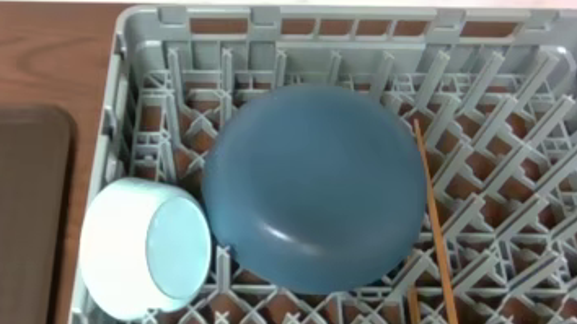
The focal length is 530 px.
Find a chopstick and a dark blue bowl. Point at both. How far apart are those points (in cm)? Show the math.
Chopstick: at (450, 302), depth ≈ 46.3 cm
Dark blue bowl: at (313, 175), depth ≈ 43.3 cm
Offset across the image ≈ 16.7 cm
Depth offset = 46.3 − 43.3 = 3.0 cm
Total distance = √(offset across the image² + depth offset²) = √(16.7² + 3.0²) = 17.0 cm
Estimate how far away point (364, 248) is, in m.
0.42
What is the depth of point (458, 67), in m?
0.58
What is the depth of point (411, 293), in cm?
47.7
